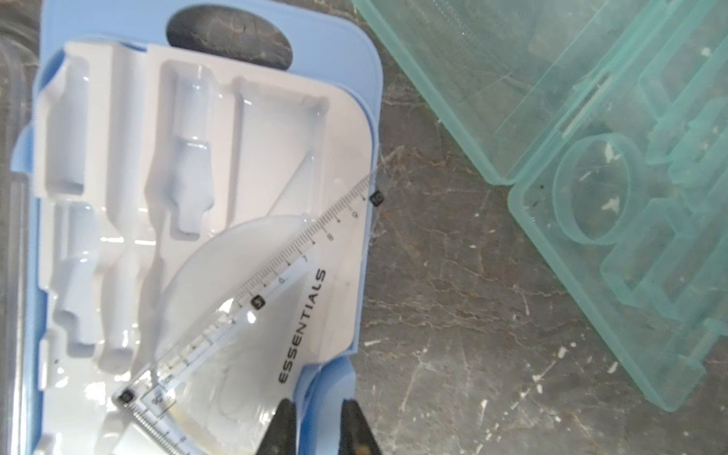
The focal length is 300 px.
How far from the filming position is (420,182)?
0.131 meters

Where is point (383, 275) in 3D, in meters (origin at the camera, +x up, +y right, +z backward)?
(-0.019, 0.007, -0.127)

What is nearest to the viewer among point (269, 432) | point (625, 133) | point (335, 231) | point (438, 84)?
point (269, 432)

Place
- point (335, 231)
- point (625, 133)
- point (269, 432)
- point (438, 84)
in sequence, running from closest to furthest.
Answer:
point (269, 432), point (335, 231), point (438, 84), point (625, 133)

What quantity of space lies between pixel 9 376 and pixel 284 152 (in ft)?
0.373

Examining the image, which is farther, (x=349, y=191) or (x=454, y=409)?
(x=454, y=409)

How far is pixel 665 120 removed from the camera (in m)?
0.175

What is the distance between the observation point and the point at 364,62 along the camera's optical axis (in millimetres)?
98

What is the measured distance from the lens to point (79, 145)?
0.072 metres

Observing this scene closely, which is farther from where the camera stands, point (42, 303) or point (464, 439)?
point (464, 439)

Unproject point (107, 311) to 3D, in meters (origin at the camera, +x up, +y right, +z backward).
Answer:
(-0.022, -0.072, -0.076)

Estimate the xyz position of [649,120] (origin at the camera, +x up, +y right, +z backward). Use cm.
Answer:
(4.8, 13.7, -17.1)

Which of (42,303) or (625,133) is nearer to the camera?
(42,303)

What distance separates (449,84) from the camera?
132mm

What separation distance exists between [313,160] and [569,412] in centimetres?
17.8

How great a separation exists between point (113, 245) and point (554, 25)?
0.187m

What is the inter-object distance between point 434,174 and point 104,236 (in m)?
0.118

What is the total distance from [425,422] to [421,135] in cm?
11.8

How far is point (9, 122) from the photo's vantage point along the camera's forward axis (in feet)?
0.263

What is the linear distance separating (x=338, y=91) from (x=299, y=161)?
2.2 centimetres

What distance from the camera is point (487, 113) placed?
0.139 meters

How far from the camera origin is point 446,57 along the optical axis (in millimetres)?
130

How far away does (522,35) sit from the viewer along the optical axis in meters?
0.142
